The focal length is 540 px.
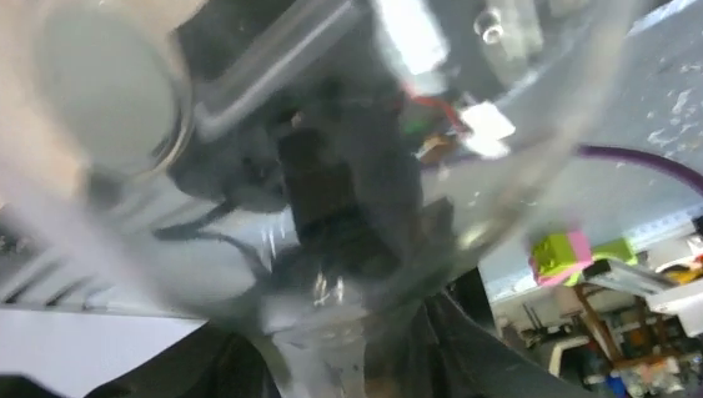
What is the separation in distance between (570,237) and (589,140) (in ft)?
0.640

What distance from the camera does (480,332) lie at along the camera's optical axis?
0.101 meters

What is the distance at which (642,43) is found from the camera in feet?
0.851

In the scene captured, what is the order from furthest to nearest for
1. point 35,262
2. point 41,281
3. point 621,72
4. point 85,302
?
point 85,302
point 41,281
point 35,262
point 621,72

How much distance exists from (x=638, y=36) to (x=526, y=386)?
0.234 meters

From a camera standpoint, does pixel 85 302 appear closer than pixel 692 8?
No

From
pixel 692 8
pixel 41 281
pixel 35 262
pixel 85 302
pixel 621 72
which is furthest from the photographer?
pixel 85 302

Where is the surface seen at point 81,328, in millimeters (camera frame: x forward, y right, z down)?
(434, -222, 107)

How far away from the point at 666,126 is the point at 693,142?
0.049m

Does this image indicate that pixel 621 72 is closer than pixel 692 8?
No

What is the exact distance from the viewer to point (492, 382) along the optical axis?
74 millimetres

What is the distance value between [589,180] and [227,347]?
0.375 m

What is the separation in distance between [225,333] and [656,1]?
0.230 metres

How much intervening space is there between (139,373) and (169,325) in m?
0.443

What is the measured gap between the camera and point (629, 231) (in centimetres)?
54.9

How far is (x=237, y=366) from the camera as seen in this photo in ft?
0.285

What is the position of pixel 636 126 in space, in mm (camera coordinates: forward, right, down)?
(337, 176, -45)

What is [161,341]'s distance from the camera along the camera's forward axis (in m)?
0.481

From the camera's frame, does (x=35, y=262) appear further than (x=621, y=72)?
Yes

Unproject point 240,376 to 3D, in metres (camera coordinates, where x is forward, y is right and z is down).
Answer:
(0.086, -0.018, 0.029)

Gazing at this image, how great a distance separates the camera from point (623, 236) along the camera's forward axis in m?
0.557

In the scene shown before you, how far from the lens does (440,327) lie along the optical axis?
10.3 centimetres

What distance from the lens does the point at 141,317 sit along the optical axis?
0.474 m
